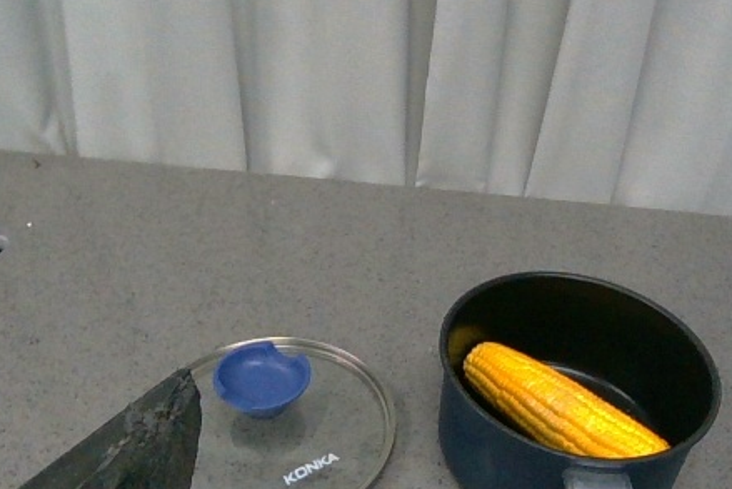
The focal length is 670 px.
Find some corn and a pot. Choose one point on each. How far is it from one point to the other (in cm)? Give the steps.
Corn: at (547, 404), depth ≈ 39.7 cm
Pot: at (596, 329), depth ≈ 47.9 cm
Gap in the image plane ≈ 6.4 cm
Depth gap = 47.9 - 39.7 = 8.2 cm
Straight-line distance = √(gap in the image plane² + depth gap²) = √(6.4² + 8.2²) = 10.4 cm
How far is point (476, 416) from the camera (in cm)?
36.9
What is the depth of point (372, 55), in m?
0.672
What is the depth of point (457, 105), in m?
0.689
